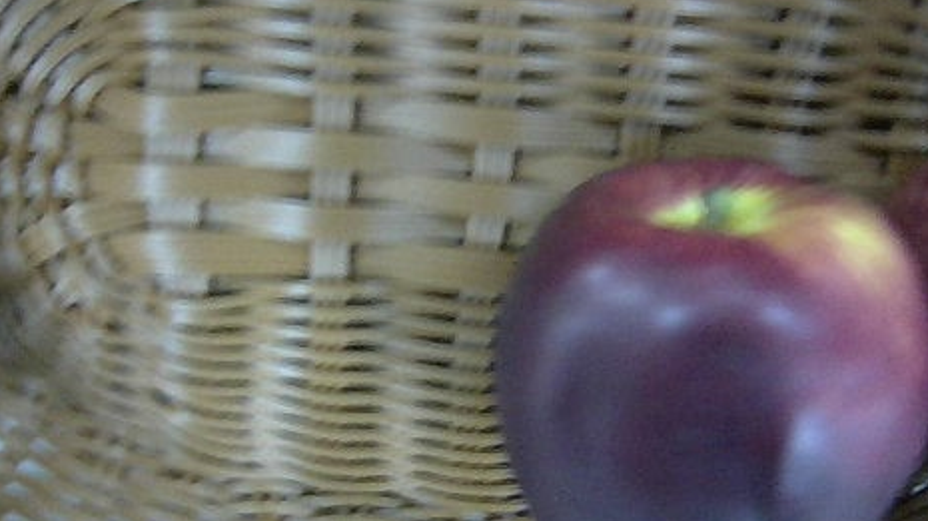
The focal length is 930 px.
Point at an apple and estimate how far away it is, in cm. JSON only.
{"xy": [717, 352], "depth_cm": 14.7}
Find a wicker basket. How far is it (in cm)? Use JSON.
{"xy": [220, 102], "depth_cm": 19.6}
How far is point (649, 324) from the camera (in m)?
0.152
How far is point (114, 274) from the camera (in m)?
0.209
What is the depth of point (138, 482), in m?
0.222
